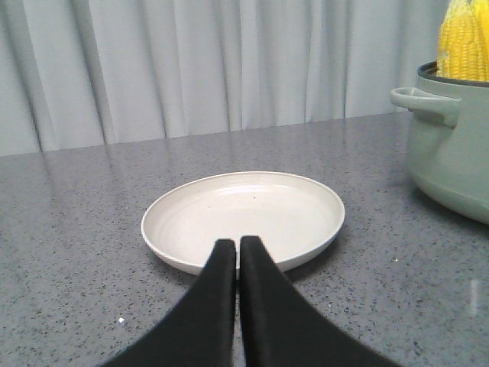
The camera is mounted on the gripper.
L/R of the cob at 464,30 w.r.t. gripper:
Right
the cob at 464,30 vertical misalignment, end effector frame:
60 mm up
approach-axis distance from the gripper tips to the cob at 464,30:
310 mm
